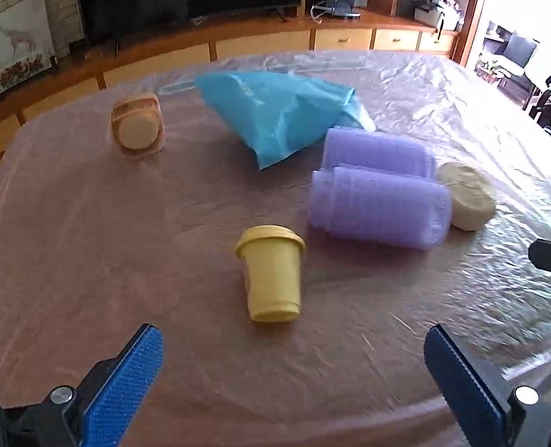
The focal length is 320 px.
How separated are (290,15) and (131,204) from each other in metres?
1.872

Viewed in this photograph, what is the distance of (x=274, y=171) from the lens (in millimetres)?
223

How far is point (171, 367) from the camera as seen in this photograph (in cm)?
13.4

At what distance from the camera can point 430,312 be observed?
0.152 m

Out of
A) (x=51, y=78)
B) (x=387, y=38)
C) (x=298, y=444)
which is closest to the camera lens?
(x=298, y=444)

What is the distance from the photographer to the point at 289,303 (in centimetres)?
13.6

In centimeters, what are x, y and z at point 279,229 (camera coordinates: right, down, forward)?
(0.2, 0.3, 14.7)

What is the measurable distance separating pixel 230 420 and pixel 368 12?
8.205 ft

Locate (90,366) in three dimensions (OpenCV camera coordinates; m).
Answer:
(-0.096, 0.071, 0.131)

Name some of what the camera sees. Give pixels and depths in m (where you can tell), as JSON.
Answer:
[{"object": "yellow cup", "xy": [272, 278], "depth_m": 0.140}, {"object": "brown round pack", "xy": [138, 126], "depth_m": 0.224}, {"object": "film-covered table", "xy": [89, 268]}, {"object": "blue bag", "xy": [280, 113], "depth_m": 0.209}]

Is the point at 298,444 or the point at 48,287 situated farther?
the point at 48,287

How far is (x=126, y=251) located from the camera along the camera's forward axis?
0.583 ft

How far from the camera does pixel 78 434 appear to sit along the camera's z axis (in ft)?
0.171

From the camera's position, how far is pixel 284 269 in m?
0.142

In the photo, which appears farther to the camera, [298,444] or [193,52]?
[193,52]

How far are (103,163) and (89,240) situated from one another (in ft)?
0.272

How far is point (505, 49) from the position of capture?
2.278 meters
